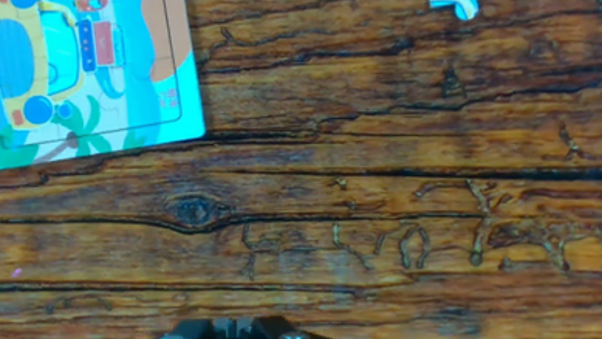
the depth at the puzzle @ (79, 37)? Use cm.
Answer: 44.0
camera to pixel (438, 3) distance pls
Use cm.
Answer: 43.6
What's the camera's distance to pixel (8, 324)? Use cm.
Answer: 45.3
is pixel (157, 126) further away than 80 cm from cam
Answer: No.
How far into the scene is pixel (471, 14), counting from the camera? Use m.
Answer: 0.436
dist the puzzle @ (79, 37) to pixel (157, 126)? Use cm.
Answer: 7.7
